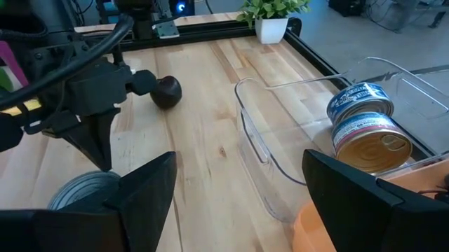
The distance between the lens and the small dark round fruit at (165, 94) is 385 millimetres.
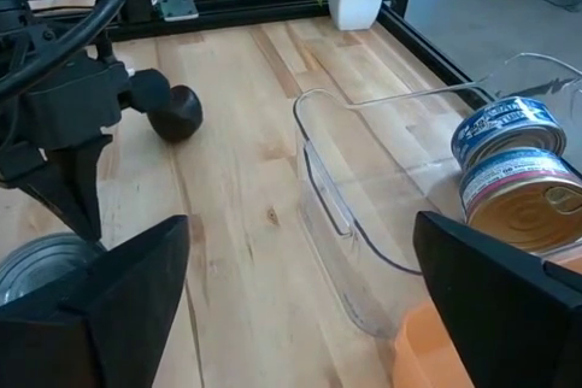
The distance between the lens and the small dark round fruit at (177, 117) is 385 millimetres.
